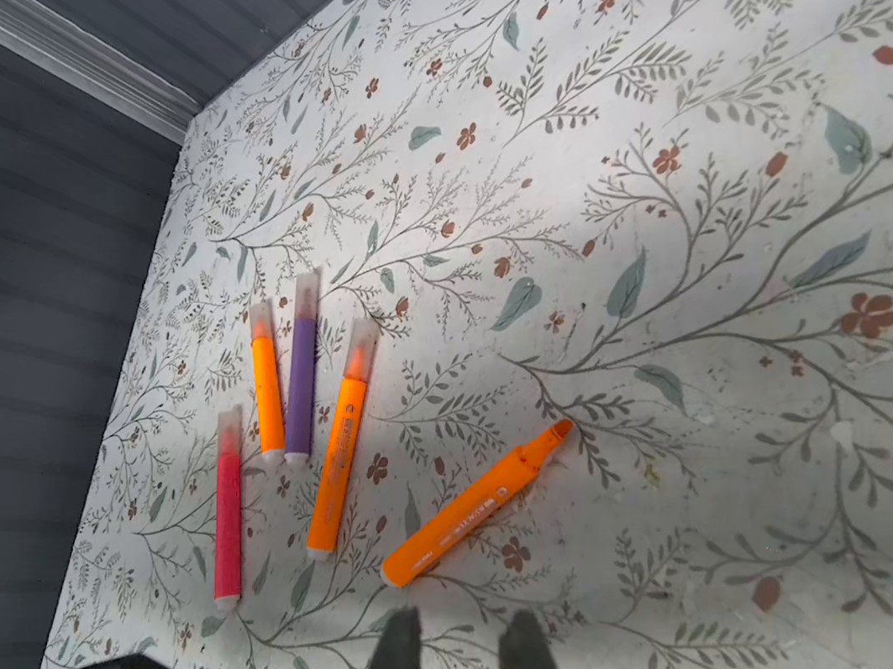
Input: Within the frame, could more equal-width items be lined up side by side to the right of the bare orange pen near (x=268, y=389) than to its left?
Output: yes
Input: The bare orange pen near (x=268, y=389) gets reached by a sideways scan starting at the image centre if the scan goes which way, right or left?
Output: left
